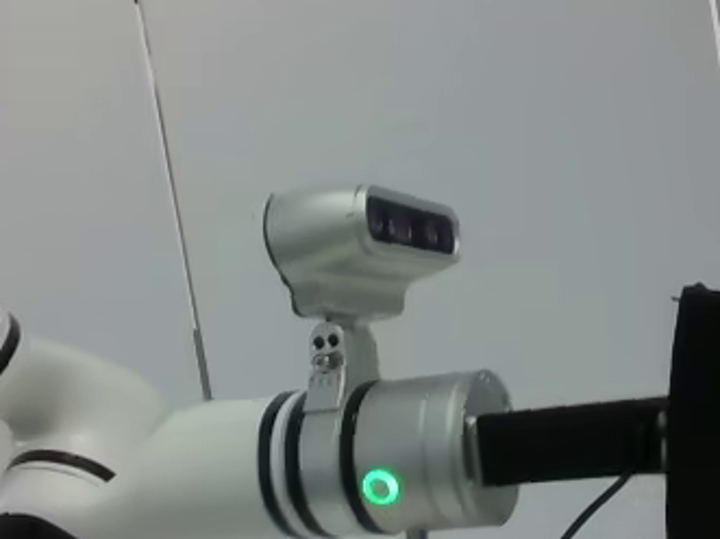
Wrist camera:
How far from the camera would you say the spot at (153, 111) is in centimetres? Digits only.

85.2

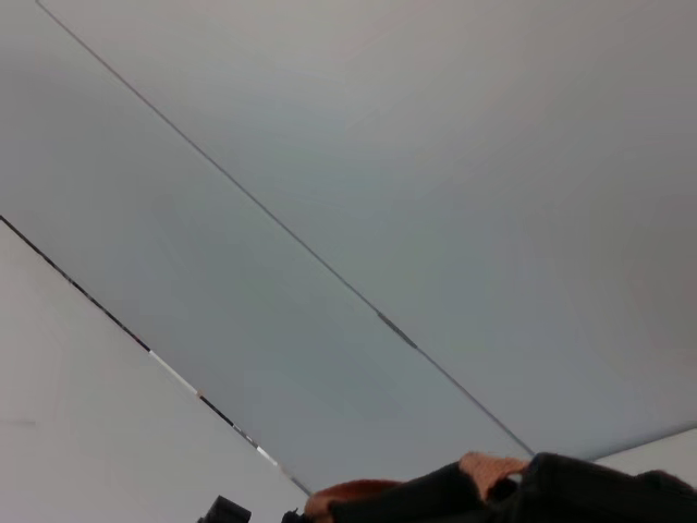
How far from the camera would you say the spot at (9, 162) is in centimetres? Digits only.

76.7

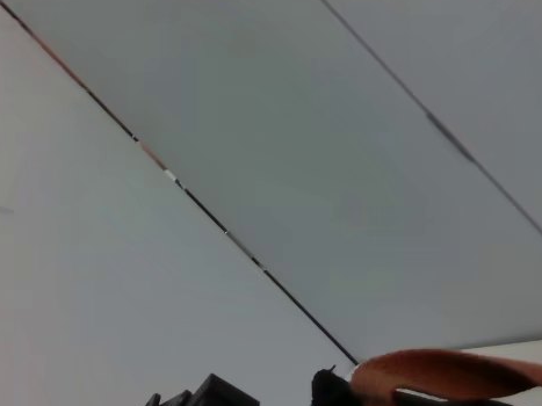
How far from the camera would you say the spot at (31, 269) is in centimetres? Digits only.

74.9

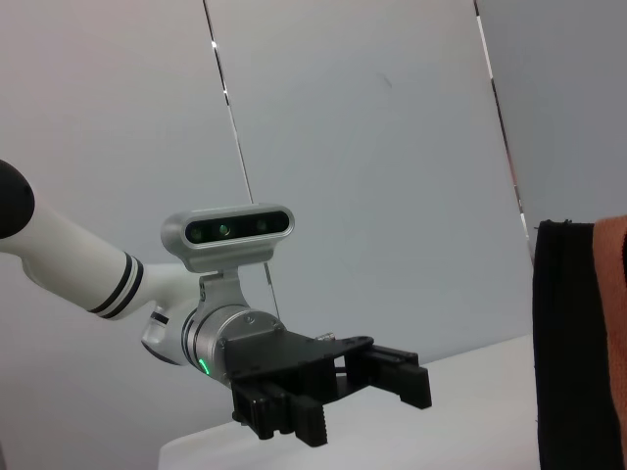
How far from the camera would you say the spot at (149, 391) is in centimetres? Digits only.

81.8

